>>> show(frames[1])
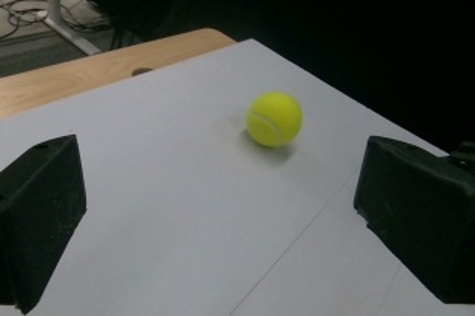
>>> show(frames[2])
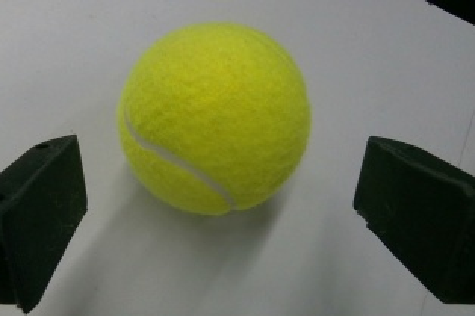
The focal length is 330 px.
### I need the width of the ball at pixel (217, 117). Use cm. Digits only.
6.1

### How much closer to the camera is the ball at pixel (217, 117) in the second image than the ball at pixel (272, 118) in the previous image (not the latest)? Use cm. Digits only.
28.2

